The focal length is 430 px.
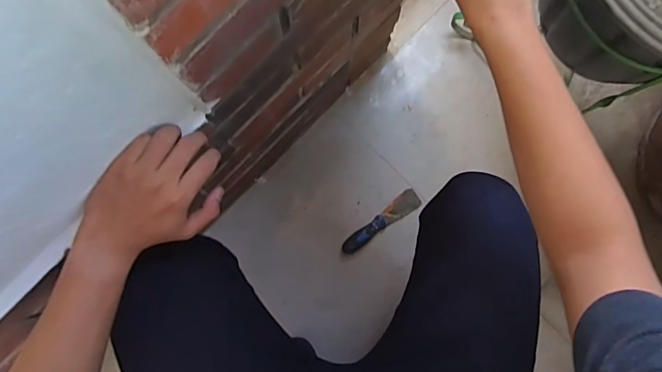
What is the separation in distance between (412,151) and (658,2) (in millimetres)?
525

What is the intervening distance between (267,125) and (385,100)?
32.3cm

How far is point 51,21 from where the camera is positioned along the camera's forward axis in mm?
288

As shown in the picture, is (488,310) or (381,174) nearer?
(488,310)

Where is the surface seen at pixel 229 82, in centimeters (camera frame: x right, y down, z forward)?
(-10.5, -10.8, 48.7)

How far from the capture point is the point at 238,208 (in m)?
0.916

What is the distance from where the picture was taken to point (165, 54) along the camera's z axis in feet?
1.196

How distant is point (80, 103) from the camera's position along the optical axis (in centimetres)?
36.8

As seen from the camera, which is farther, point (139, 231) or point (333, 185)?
point (333, 185)

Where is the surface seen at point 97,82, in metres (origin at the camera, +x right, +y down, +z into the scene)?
(-0.174, -0.077, 0.360)

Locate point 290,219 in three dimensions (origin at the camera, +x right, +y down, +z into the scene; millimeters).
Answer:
(-82, 73, 936)

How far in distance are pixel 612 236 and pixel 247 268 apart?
70.6 cm

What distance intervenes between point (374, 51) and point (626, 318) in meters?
0.708

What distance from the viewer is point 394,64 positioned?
95.2 cm

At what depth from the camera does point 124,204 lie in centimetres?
46.4

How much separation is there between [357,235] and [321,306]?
0.574 ft

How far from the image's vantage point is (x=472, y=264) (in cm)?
62.6

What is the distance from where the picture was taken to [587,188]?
1.223 feet

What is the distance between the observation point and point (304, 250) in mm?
933

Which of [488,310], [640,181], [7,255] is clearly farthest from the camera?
[640,181]

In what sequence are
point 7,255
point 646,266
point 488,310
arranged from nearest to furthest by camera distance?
1. point 646,266
2. point 7,255
3. point 488,310

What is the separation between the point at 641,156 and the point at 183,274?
0.970 m

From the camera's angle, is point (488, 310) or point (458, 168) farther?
point (458, 168)
